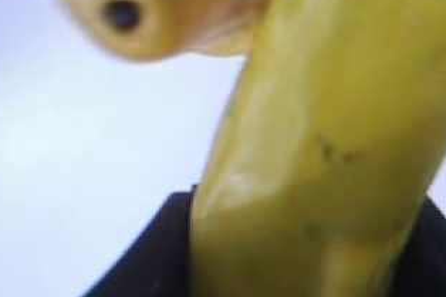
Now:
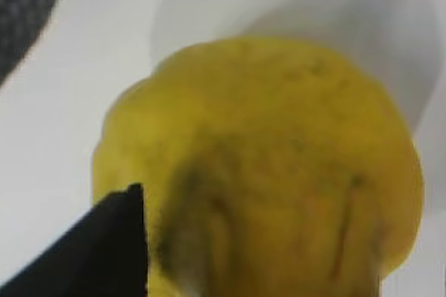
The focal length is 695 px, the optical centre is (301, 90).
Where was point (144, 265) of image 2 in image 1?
on the gripper
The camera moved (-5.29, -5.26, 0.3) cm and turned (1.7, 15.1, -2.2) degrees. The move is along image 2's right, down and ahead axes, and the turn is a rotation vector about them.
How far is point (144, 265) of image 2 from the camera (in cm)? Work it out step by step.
Match in image 1: it moves with the camera, so can't triangulate
Depth: about 12.0 cm
